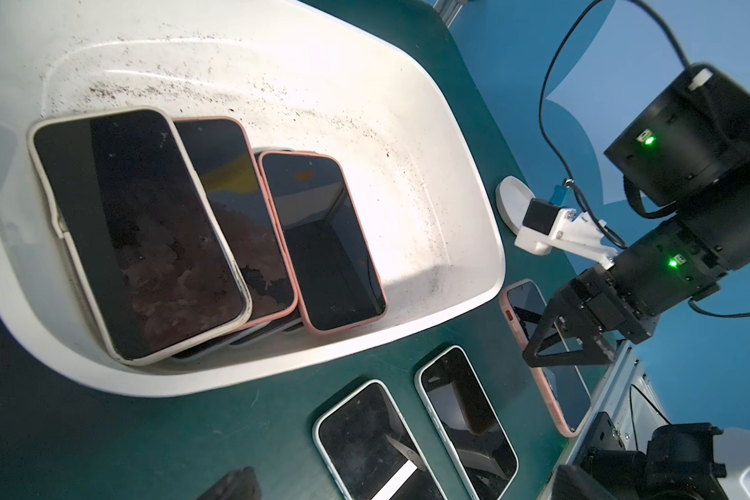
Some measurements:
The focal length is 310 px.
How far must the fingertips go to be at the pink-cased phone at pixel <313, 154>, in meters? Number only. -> 0.256
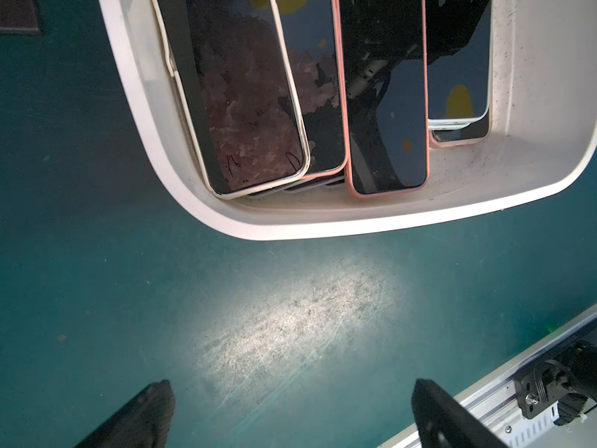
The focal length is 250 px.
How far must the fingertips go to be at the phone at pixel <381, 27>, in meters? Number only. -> 0.230
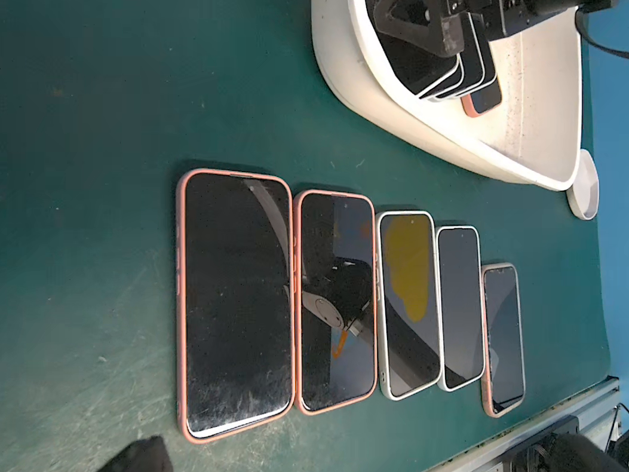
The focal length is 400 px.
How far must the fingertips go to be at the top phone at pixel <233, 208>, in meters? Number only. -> 0.179
